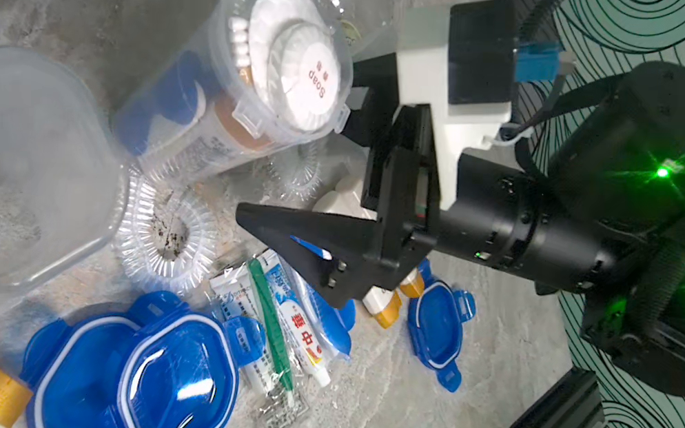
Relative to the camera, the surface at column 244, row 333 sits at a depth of 31.8 centimetres.
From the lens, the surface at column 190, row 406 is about 28.4 centimetres away.
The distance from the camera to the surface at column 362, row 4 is 50.4 centimetres.
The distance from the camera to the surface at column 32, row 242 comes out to 12.2 centimetres.
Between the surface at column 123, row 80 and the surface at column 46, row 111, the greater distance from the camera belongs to the surface at column 123, row 80.
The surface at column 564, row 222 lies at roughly 26.3 centimetres from the camera.
